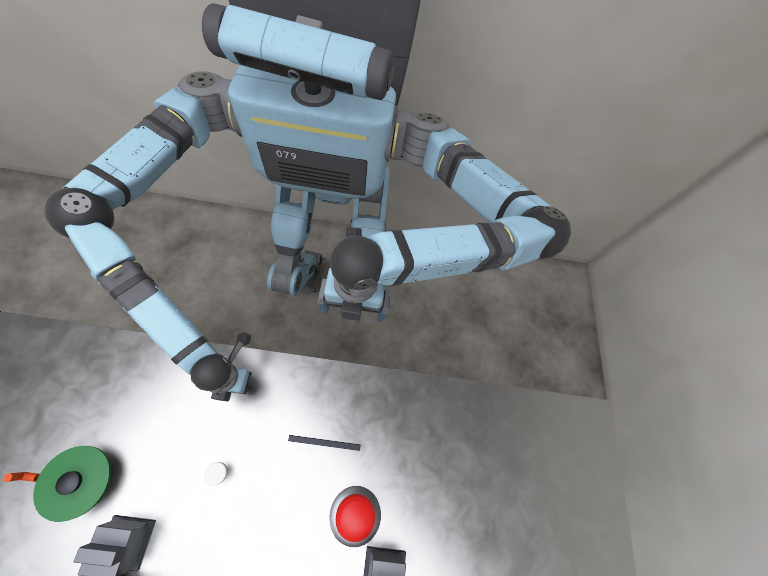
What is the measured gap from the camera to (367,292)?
0.511m

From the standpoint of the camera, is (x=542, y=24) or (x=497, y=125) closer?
(x=542, y=24)

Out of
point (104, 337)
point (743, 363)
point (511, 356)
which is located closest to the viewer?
point (104, 337)

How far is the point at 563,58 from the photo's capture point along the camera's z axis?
1.140 meters

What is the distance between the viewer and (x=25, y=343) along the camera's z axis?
0.870 metres

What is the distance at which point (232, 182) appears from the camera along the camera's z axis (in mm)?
1942

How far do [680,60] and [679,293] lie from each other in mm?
964

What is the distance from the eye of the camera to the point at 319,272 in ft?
6.553

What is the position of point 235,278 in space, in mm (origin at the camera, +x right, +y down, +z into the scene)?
(-855, -55, 1954)

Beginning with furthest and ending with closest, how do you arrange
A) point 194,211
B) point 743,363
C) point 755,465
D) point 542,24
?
1. point 194,211
2. point 743,363
3. point 755,465
4. point 542,24

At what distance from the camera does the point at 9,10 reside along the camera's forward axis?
122.3 centimetres

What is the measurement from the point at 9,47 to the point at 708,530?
10.820 feet

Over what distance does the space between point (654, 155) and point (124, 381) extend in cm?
205.2

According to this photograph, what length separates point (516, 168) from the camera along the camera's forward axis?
1592mm

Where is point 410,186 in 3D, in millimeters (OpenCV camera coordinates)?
(140, -536, 1791)

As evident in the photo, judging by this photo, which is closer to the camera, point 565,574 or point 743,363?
point 565,574

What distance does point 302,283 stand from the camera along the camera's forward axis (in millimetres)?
1574

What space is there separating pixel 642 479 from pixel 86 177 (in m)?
2.299

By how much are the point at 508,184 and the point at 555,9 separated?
29.42 inches

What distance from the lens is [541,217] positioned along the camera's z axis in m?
0.627

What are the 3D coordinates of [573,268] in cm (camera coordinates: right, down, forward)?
(124.0, -12.8, 222.0)

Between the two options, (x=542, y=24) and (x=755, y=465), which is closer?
(x=542, y=24)

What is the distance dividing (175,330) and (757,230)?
75.94 inches
